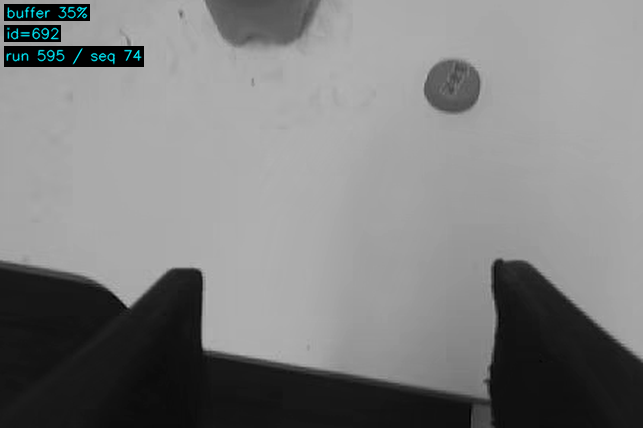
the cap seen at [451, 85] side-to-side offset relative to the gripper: Right 6 cm.
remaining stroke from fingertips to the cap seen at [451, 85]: 25 cm.
